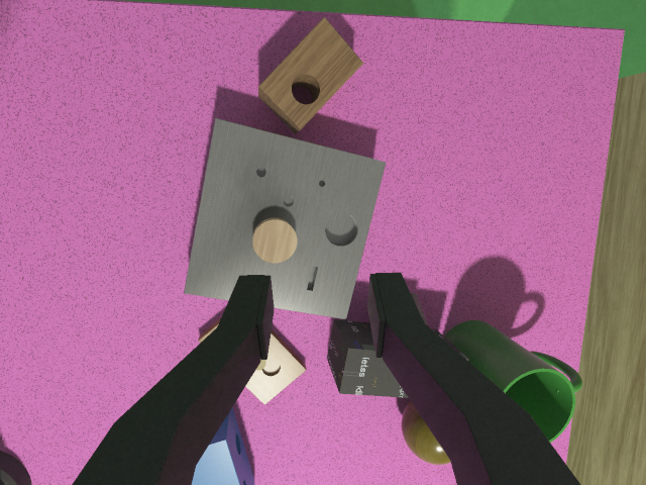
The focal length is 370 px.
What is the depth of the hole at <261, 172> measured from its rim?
7 mm

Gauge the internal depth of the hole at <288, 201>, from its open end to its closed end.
3 mm

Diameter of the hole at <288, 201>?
9 mm

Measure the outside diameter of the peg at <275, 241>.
38 mm

